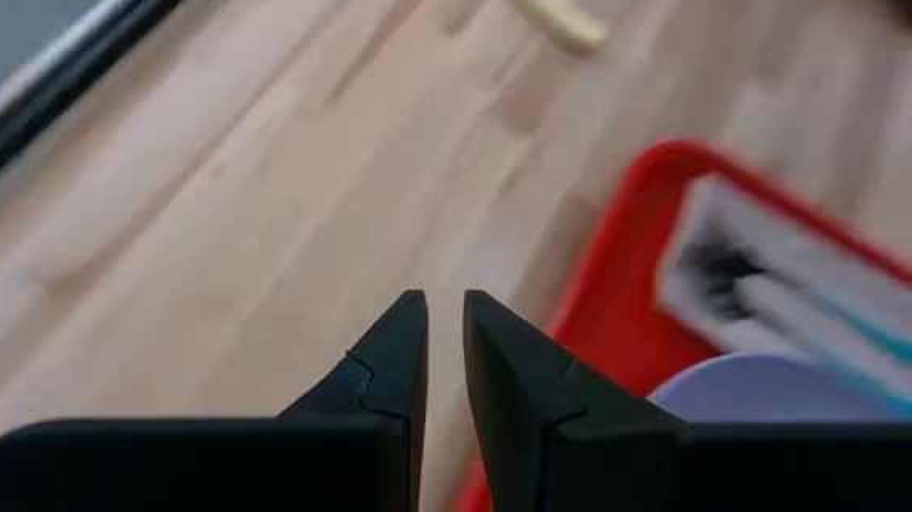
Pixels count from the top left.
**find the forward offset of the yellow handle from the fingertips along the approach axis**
Roughly 36.2 centimetres.

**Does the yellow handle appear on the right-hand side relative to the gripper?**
Yes.

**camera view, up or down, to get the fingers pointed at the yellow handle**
Up.

